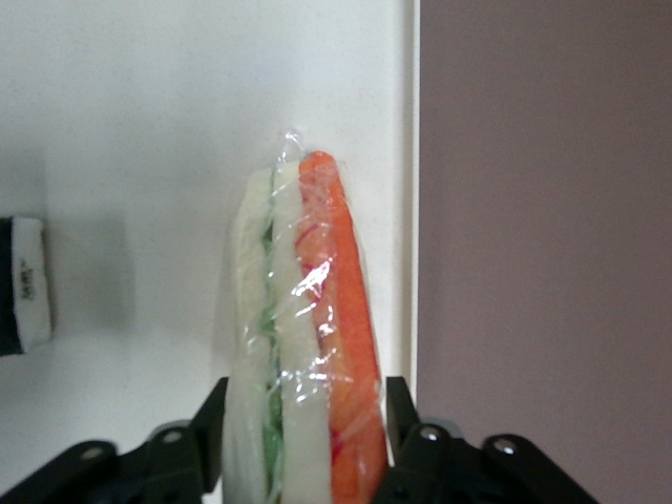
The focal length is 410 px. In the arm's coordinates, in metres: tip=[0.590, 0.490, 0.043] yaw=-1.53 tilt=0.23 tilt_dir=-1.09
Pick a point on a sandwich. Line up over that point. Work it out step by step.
Sandwich: pixel (305, 347)
Where the gripper would land: (315, 391)
Gap right in the picture: about -0.006 m
Gap up in the picture: about 0.023 m
Picture right, in the arm's axes = (cos(yaw), sin(yaw)) = (cos(-1.53), sin(-1.53)) = (0.041, -0.999)
Picture up, in the arm's axes = (-sin(yaw), cos(yaw)) = (0.999, 0.041)
Move = gap right * picture right + gap up * picture up = -0.006 * (0.041, -0.999) + 0.023 * (0.999, 0.041) = (0.023, 0.007) m
Goal = tip + move = (0.590, 0.490) + (0.023, 0.007) = (0.613, 0.497) m
Length of the move = sqrt(0.023^2 + 0.007^2) = 0.024 m
Lined up already (within 0.02 m)? 0.024 >= 0.02, so no
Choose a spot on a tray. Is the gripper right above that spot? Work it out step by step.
Tray: pixel (158, 158)
Where the gripper would land: (315, 391)
Gap right in the picture: about -0.065 m
Gap up in the picture: about 0.097 m
Picture right, in the arm's axes = (cos(yaw), sin(yaw)) = (cos(-1.53), sin(-1.53)) = (0.041, -0.999)
Picture up, in the arm's axes = (-sin(yaw), cos(yaw)) = (0.999, 0.041)
Move = gap right * picture right + gap up * picture up = -0.065 * (0.041, -0.999) + 0.097 * (0.999, 0.041) = (0.094, 0.069) m
Goal = tip + move = (0.590, 0.490) + (0.094, 0.069) = (0.684, 0.559) m
Length of the move = sqrt(0.094^2 + 0.069^2) = 0.117 m
Lined up (within 0.02 m)? 0.117 >= 0.02, so no
